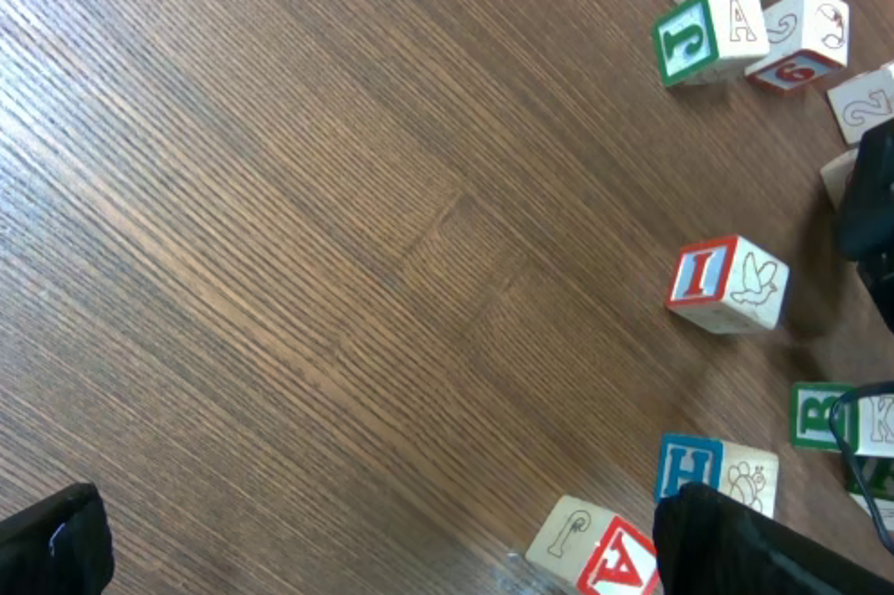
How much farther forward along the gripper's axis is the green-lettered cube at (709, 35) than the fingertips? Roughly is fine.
0.19 metres
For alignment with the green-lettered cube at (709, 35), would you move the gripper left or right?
Right
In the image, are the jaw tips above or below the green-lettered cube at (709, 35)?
Below
